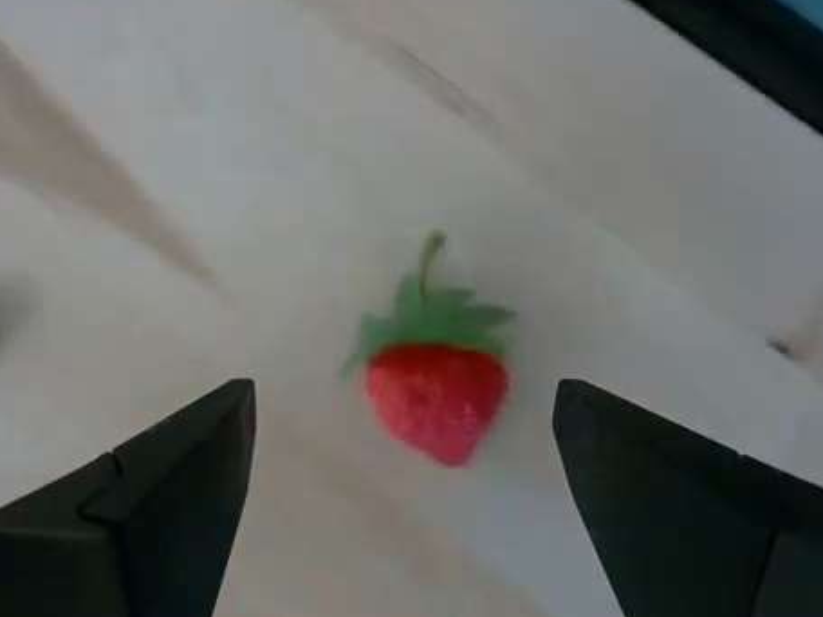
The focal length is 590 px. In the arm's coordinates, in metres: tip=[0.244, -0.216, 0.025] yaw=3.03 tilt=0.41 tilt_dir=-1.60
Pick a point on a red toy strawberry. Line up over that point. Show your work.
Red toy strawberry: at (430, 349)
Going straight down, the gripper lands at: (415, 402)
Offset right in the picture: about 0.004 m
Offset up in the picture: about 0.010 m
Picture right, in the arm's axes = (cos(yaw), sin(yaw)) = (cos(3.03), sin(3.03)) = (-0.994, 0.111)
Picture up, in the arm's axes = (-sin(yaw), cos(yaw)) = (-0.111, -0.994)
Move = offset right * picture right + offset up * picture up = 0.004 * (-0.994, 0.111) + 0.010 * (-0.111, -0.994) = (-0.005, -0.009) m
Goal = tip + move = (0.244, -0.216) + (-0.005, -0.009) = (0.239, -0.225) m
Distance to move = sqrt((-0.005)^2 + (-0.009)^2) = 0.010 m
Lined up before the move (within 0.02 m)? 0.010 < 0.02, so yes
